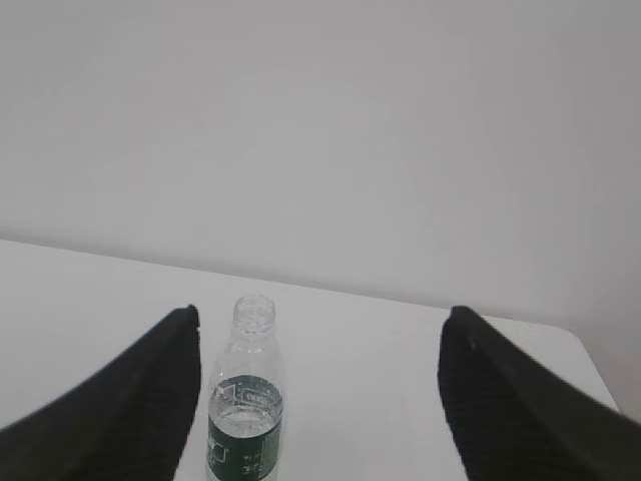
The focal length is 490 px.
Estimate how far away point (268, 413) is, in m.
0.36
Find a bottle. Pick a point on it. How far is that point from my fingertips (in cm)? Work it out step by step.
Where the fingertips would meet: at (318, 324), depth ≈ 12.1 cm
Bottle: at (245, 381), depth ≈ 35.5 cm
Ahead = object depth - fingertip depth = 35.5 - 12.1 = 23.4 cm
Right of the fingertips ≈ -5.4 cm
Down from the fingertips ≈ 8.9 cm
Straight-line distance = sqrt(ahead^2 + right^2 + down^2) = sqrt(23.4^2 + (-5.4)^2 + 8.9^2) = 25.6 cm
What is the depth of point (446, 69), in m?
0.53
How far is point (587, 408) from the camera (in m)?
0.08
